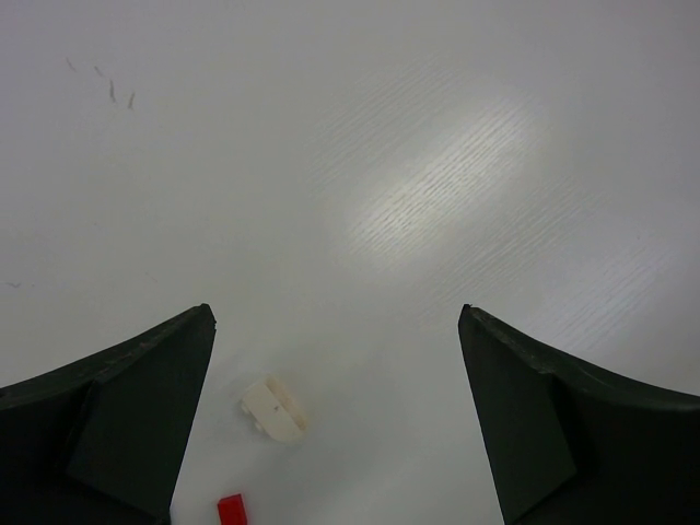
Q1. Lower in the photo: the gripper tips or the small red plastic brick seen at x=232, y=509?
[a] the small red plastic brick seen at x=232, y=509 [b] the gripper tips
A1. a

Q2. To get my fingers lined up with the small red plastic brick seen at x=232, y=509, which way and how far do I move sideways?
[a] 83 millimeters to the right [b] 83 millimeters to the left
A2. b

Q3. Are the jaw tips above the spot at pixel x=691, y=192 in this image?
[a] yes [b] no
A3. b

